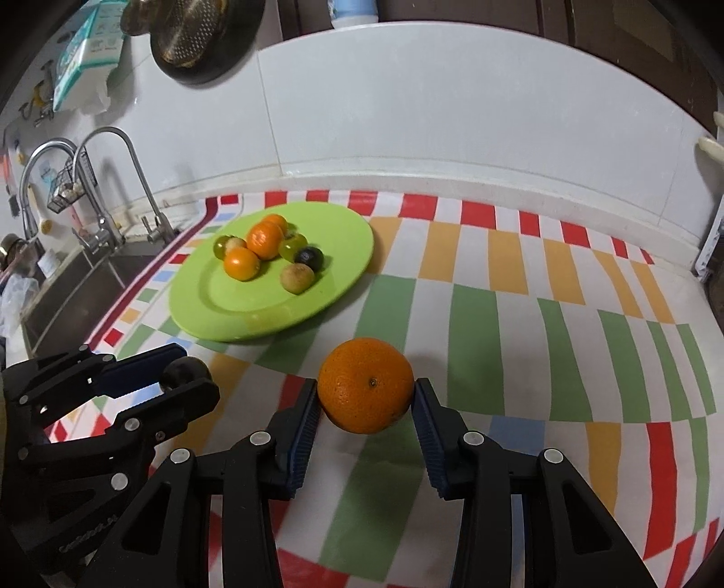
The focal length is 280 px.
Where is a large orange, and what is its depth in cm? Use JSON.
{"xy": [365, 382], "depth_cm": 9.9}
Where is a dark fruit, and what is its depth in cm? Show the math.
Pixel: (310, 256)
Endpoints: (298, 251), (323, 263)
Size in the image = √((323 − 298)² + (263 − 251)²) = 28 px
Real size ≈ 2.5 cm
Depth = focal length × real size ÷ size in the image = 280 × 2.5 ÷ 28 = 25.0 cm
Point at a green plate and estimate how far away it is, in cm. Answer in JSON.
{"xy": [215, 307], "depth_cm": 23.0}
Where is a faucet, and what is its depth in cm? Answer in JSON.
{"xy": [164, 231], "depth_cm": 37.8}
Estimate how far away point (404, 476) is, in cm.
13.1
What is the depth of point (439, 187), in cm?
31.2
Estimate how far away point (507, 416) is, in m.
0.147
